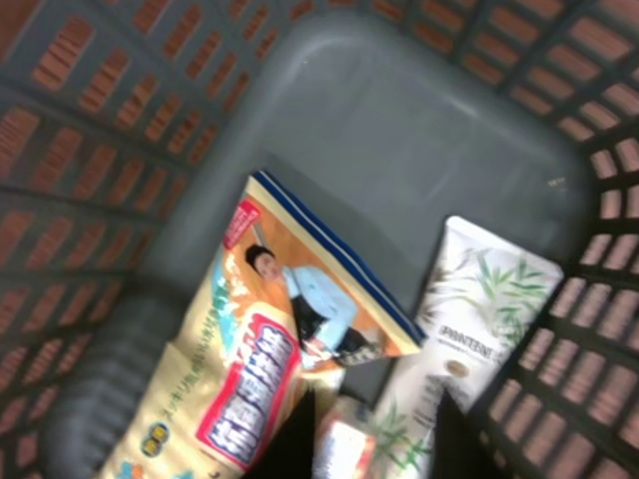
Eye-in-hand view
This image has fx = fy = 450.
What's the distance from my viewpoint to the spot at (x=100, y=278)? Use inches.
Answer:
About 10.0 inches
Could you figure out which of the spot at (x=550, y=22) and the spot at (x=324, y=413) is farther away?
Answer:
The spot at (x=324, y=413)
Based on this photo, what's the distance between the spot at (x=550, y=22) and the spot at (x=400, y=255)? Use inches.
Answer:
About 6.0 inches
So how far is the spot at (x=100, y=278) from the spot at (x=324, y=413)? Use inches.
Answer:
About 5.6 inches
